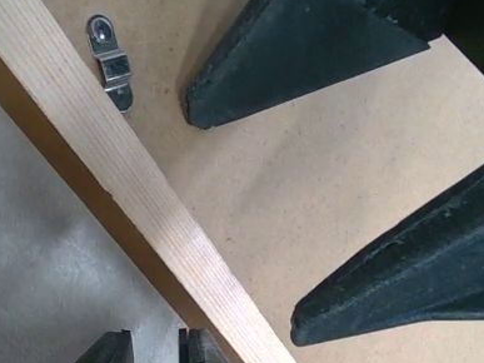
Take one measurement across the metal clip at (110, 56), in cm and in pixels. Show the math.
Actual size ≈ 2.3 cm
Endpoints: (97, 16), (128, 111)
Size in the image = √((128 - 97)² + (111 - 16)²) = 100 px
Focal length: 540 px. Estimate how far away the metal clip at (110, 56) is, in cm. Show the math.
Distance = focal length × actual size / size in the image = 540 × 2.3 / 100 = 12.4 cm
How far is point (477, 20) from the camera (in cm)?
14.2
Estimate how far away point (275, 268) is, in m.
0.180
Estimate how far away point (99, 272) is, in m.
0.149
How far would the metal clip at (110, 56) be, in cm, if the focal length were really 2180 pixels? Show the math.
Distance = focal length × actual size / size in the image = 2180 × 2.3 / 100 = 50.1 cm
